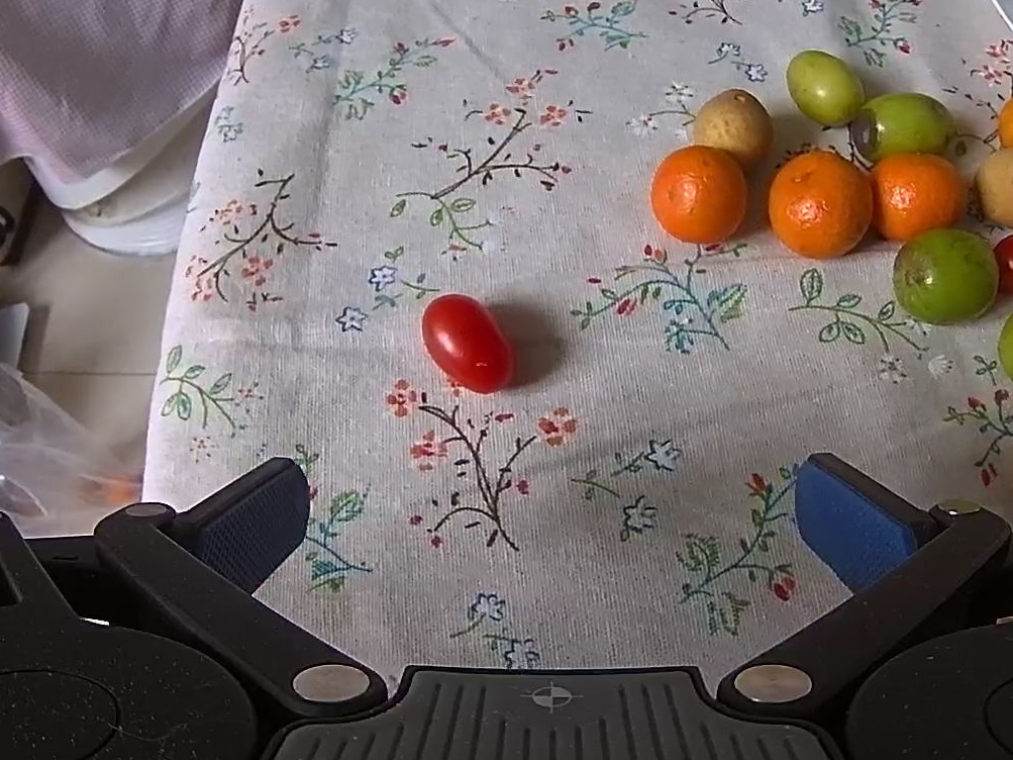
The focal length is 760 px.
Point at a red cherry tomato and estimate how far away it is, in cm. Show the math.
Position in the image: (465, 343)
Edges: (435, 299), (497, 389)
Size in pixels = sqrt((497 - 435)^2 + (389 - 299)^2) = 109 px
True size: about 3.0 cm
Distance = focal length * true size / size in pixels = 760 * 3.0 / 109 = 20.9 cm
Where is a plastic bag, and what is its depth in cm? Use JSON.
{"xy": [22, 475], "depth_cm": 38.2}
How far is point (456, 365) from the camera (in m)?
0.202
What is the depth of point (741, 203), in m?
0.219
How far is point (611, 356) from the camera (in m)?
0.214
